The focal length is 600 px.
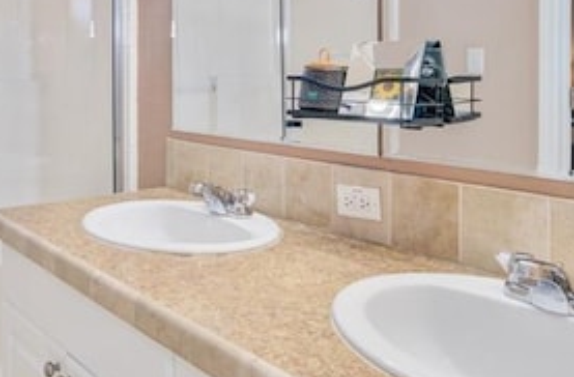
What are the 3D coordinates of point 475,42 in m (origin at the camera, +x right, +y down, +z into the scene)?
(0.36, -0.29, 1.22)

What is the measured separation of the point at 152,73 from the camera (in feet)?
6.33

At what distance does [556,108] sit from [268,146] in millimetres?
701

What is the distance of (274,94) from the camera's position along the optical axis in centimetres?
159

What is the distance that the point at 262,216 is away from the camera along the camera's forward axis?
150 cm

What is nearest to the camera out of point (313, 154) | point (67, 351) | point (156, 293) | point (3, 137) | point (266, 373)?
point (266, 373)

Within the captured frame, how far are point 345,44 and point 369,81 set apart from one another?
0.13 meters

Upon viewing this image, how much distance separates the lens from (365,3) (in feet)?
4.53

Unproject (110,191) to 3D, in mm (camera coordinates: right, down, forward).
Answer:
(-625, 11, 2054)

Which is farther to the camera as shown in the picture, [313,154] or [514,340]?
[313,154]

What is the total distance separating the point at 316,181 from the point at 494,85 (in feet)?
1.52

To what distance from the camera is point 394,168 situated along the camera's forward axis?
1339 millimetres

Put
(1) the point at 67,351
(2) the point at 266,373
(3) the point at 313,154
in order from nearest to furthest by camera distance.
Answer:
(2) the point at 266,373 → (1) the point at 67,351 → (3) the point at 313,154

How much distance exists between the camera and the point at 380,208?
134cm

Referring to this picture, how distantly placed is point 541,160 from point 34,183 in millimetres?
1982

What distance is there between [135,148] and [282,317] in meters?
1.22

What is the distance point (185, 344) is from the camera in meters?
0.89

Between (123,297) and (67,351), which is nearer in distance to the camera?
(123,297)

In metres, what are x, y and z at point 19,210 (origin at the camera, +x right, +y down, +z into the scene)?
(-0.70, 0.06, 1.50)

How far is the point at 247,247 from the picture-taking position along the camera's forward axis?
125 centimetres

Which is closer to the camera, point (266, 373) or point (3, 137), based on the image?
point (266, 373)

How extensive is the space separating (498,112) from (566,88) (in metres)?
0.12

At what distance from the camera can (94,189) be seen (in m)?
2.12
